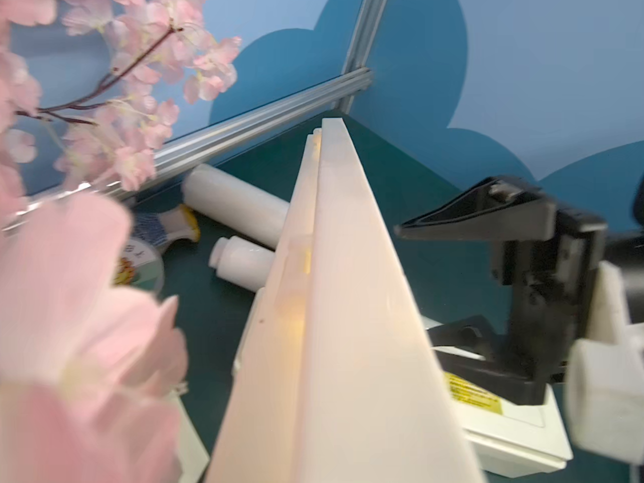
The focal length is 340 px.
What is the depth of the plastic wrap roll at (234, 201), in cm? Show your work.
Real size ≈ 6.1 cm
Edge pixels: (224, 224), (244, 182)
Size in the image = √((244 − 224)² + (224 − 182)²) = 47 px
Distance = focal length × real size ÷ size in the image = 340 × 6.1 ÷ 47 = 44.1 cm
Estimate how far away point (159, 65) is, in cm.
26.9
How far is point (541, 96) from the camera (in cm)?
60.3
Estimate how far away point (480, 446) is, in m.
0.33
